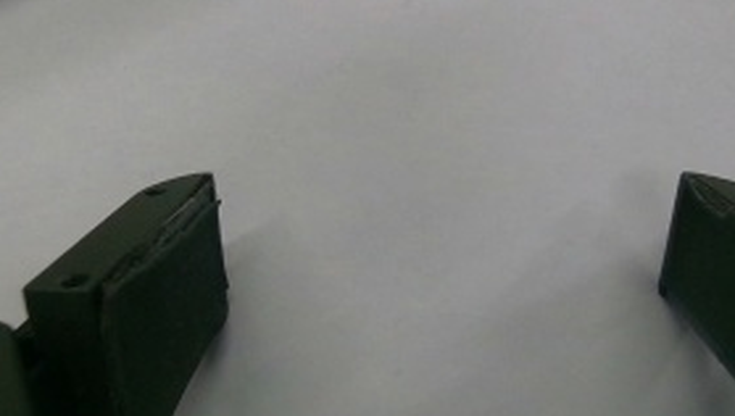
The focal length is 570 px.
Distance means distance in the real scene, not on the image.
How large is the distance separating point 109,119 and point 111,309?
0.247 feet

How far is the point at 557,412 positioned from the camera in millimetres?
93

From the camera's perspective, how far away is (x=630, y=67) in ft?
0.406

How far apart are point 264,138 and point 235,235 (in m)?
0.022

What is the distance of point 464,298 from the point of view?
0.103 m

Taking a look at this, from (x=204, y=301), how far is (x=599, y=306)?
0.222ft

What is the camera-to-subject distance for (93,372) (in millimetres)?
62

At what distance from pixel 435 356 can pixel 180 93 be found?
0.079m

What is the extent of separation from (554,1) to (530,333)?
0.265 ft

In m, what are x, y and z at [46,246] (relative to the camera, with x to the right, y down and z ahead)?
(-0.061, 0.007, 0.113)

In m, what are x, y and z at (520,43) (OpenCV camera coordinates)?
(0.035, -0.038, 0.129)

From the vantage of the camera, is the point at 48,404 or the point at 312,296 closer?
the point at 48,404

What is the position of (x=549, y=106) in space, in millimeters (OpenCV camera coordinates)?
(39, -22, 120)

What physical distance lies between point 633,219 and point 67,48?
129 mm

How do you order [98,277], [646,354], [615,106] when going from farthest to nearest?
[615,106]
[646,354]
[98,277]

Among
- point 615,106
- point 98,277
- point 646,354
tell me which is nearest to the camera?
point 98,277

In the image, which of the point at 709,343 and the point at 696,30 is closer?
the point at 709,343

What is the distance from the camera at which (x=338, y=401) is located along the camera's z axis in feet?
0.317

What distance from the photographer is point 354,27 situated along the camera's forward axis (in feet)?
0.437

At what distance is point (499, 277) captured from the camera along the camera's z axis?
0.104m

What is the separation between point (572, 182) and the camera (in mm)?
112

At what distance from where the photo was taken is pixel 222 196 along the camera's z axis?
0.378 feet

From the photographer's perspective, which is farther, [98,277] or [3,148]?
[3,148]
